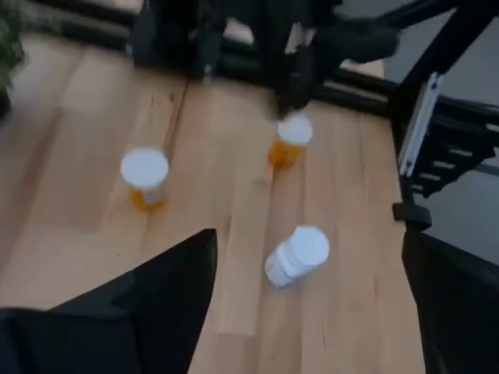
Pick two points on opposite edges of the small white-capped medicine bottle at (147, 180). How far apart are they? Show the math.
Real size: about 3.6 cm
Opposite edges: (125, 180), (164, 180)
Apparent size = 164 - 125 = 39 px
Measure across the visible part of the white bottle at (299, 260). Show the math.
Real size: about 3.9 cm
Opposite edges: (282, 242), (310, 272)
Apparent size = sqrt((310 - 282)^2 + (272 - 242)^2) = 41 px
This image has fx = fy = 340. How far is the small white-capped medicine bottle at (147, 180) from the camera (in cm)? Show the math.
Distance from the camera = focal length * real size / apparent size = 340 * 3.6 / 39 = 31.4 cm
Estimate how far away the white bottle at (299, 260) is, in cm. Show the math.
Distance from the camera = focal length * real size / apparent size = 340 * 3.9 / 41 = 32.3 cm
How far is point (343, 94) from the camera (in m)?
0.548
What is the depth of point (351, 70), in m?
0.575
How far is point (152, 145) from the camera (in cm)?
42.1
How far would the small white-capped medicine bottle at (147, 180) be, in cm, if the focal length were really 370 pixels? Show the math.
Distance from the camera = focal length * real size / apparent size = 370 * 3.6 / 39 = 34.2 cm
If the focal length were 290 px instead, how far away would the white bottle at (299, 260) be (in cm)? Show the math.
Distance from the camera = focal length * real size / apparent size = 290 * 3.9 / 41 = 27.6 cm
